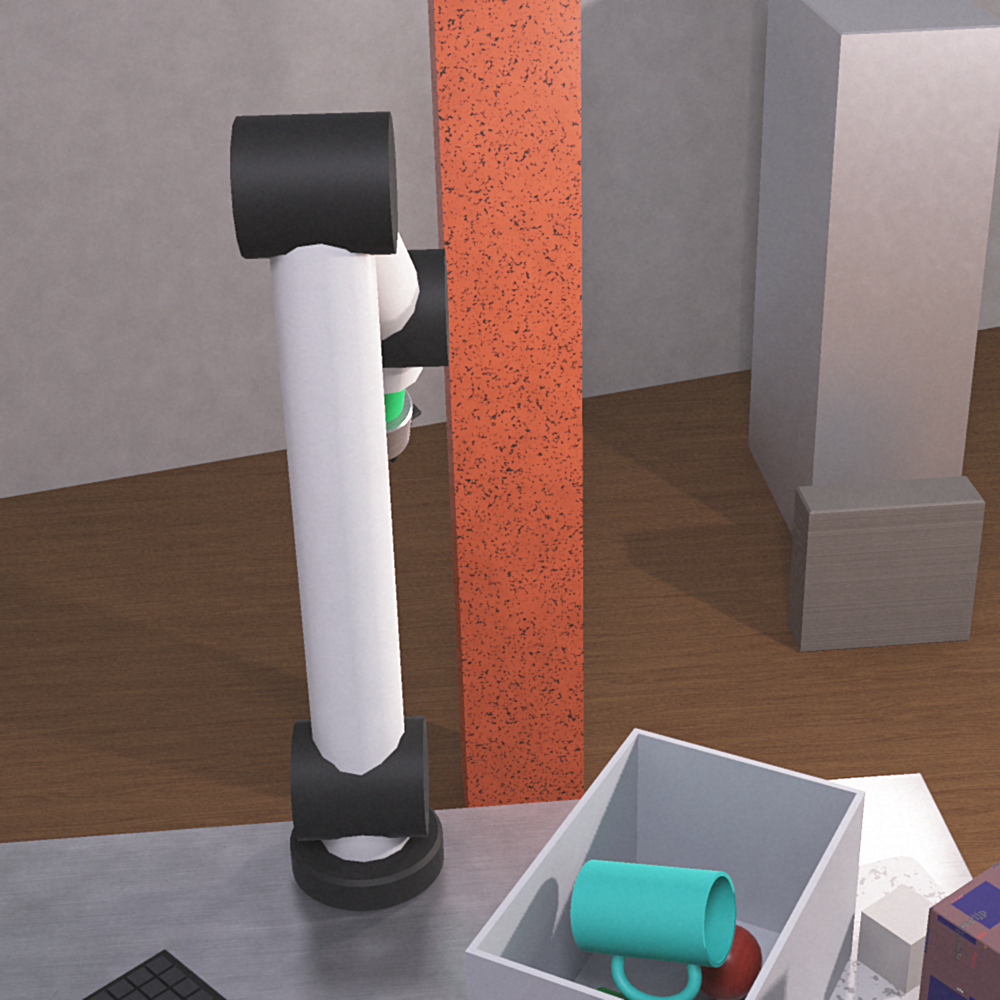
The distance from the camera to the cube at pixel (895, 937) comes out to 1.41 m.
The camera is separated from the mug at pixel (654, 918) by 1.28 m.
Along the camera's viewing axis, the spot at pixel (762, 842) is 1.45 m out.
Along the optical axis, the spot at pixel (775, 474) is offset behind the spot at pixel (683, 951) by 2.51 m.
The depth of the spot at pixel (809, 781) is 1.40 m.
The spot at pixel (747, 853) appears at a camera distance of 1.46 m.
